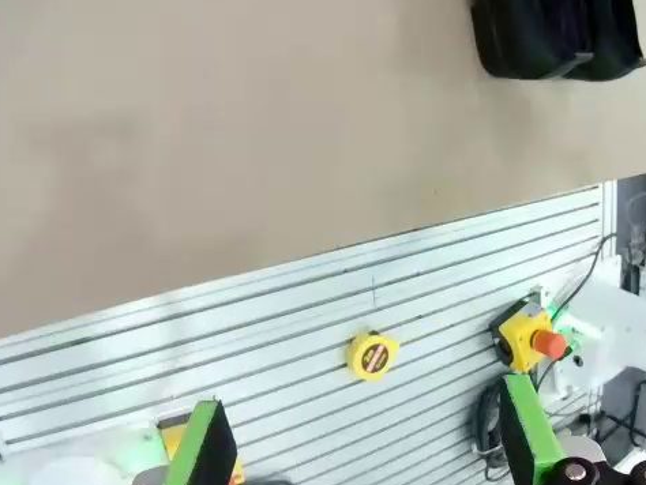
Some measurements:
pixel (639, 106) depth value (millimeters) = 522
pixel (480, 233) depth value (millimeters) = 636
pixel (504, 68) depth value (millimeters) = 409
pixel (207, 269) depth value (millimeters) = 383
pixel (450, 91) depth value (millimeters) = 424
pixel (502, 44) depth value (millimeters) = 398
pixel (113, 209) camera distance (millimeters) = 345
